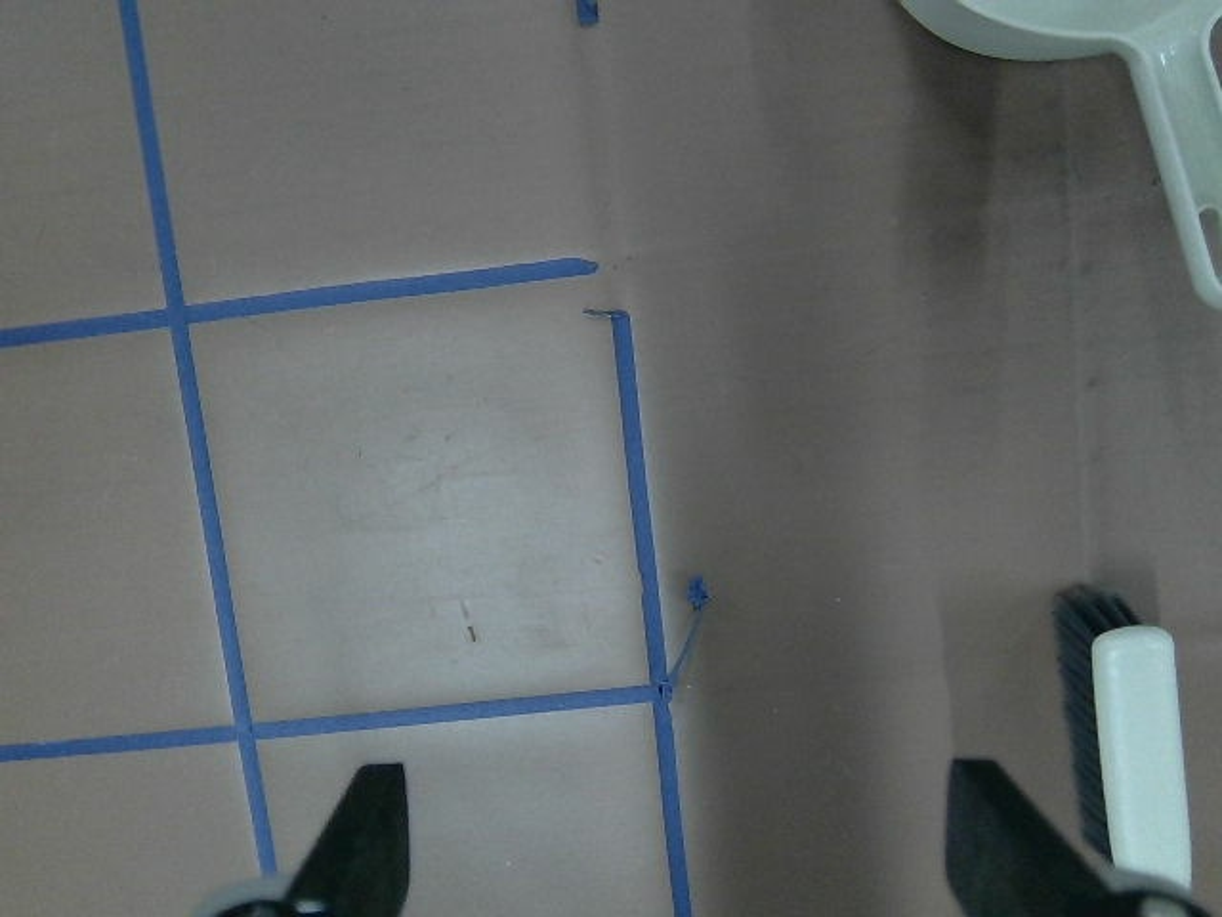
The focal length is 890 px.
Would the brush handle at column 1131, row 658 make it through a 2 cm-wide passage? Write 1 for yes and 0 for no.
0

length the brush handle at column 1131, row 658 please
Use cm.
It's 13 cm long.

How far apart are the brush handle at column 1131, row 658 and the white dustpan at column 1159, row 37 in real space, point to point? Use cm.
Around 29 cm, point to point.

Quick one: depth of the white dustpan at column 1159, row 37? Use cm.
41 cm, roughly.

